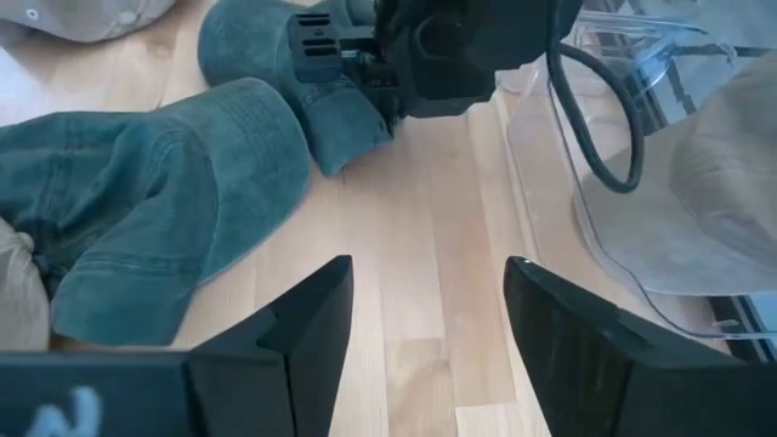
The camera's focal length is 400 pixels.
A stop to keep the green hat located at (147, 196) from being shoved away by the gripper should go on which side of the green hat located at (147, 196), right or left, in the camera's view?
Left.
Should an alarm that triggers when the green hat located at (147, 196) is right of the gripper in the camera view stay silent?
Yes.
If the robot turned its wrist camera as little as possible so that the tan hat located at (81, 20) just slipped out of view, would it turn right or left?
Right.
